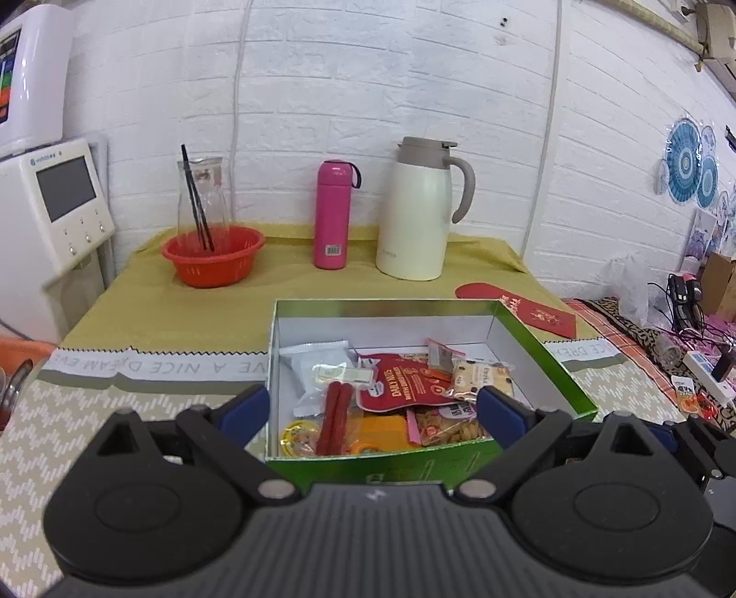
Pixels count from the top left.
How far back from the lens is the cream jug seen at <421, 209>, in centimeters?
The cream jug seen at <421, 209> sits about 57.5 cm away.

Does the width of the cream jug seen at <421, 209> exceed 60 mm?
yes

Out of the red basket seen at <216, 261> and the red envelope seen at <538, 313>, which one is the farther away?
It's the red envelope.

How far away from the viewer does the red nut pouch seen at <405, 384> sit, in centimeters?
That's 32.1 cm.

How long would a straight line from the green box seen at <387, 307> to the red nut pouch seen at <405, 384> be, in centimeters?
Close to 10.5 cm.

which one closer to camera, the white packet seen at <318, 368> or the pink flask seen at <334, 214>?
The white packet, I think.

